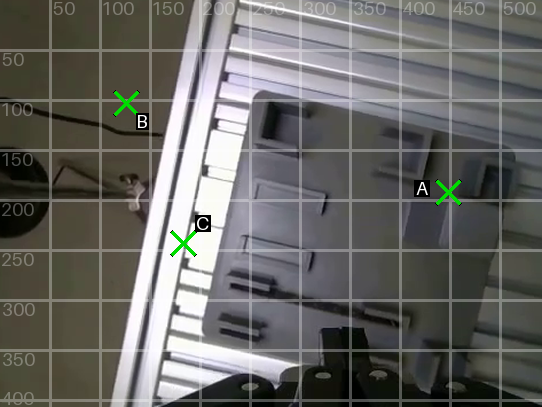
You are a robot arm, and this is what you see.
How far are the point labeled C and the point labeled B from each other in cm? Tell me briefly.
approx 91.6 centimetres

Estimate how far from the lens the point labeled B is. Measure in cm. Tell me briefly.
The camera is 120.0 centimetres from the point labeled B.

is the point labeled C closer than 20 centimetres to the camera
nope

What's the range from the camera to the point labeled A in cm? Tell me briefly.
Roughly 35.4 centimetres from the viewpoint.

